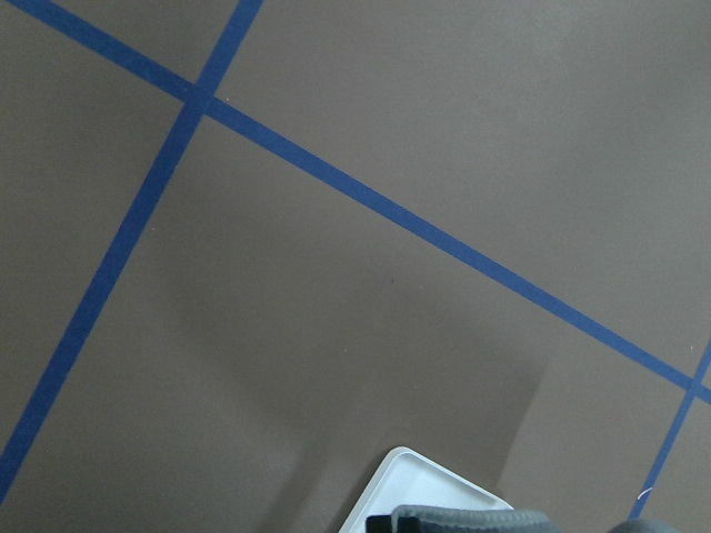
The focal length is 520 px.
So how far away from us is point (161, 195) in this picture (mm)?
Approximately 256mm.
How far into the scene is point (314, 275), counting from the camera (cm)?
Approximately 28.6cm.
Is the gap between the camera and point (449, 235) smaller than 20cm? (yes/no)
No.
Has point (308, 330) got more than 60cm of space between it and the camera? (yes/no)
No.
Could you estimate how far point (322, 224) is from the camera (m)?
Approximately 0.284m.
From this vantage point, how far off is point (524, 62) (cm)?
Approximately 31.3cm.
